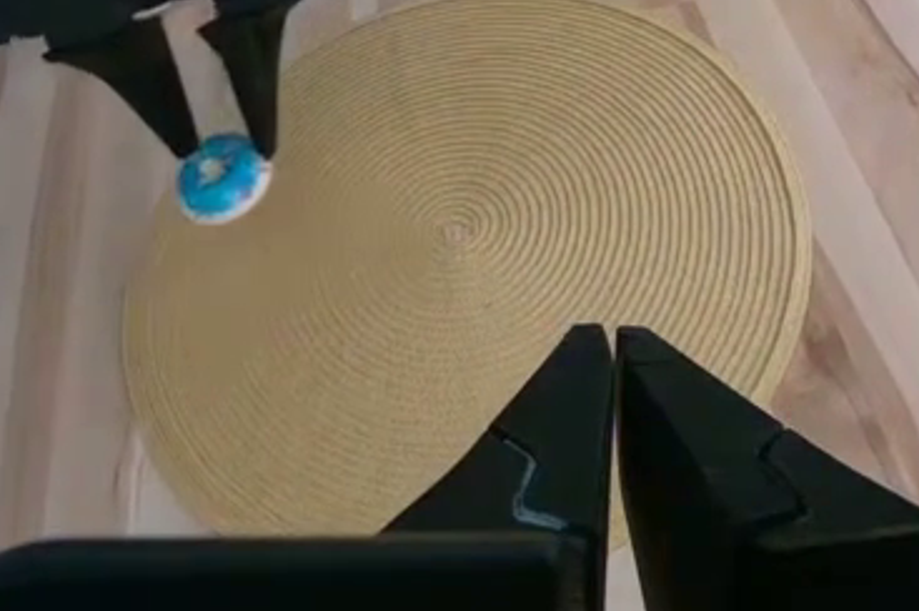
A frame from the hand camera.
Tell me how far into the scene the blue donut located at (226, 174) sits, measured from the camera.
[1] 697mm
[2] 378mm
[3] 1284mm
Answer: [2] 378mm
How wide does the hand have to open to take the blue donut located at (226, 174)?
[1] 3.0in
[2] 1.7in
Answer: [2] 1.7in
